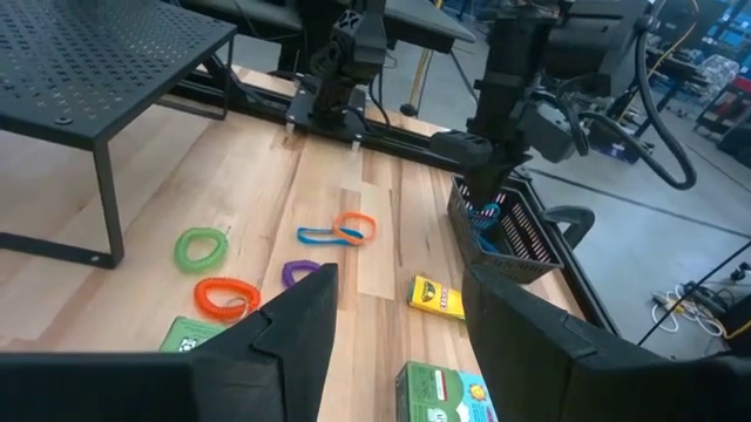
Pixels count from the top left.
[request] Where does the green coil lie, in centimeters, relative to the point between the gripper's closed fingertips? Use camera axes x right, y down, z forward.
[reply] (-17.7, 2.9, 24.0)
